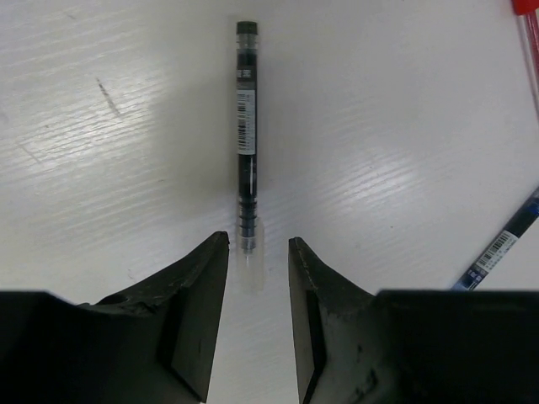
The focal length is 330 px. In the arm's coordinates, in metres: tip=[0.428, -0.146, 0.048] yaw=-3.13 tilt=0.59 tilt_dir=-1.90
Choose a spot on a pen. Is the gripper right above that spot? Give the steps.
Pen: at (526, 215)
Spot straight below the gripper: (246, 219)
Offset right in the image ~ 0.187 m
Offset up in the image ~ -0.012 m
Image right, in the arm's axes = (cos(yaw), sin(yaw)) = (cos(-3.13), sin(-3.13)) = (-1.000, -0.012)
Image up, in the arm's axes = (-sin(yaw), cos(yaw)) = (0.012, -1.000)
Move = offset right * image right + offset up * image up = 0.187 * (-1.000, -0.012) + (-0.012) * (0.012, -1.000) = (-0.187, 0.010) m
Target = tip + move = (0.428, -0.146) + (-0.187, 0.010) = (0.241, -0.136) m
Distance to move = sqrt((-0.187)**2 + 0.010**2) = 0.187 m
Lined up (within 0.02 m)? 0.187 >= 0.02, so no
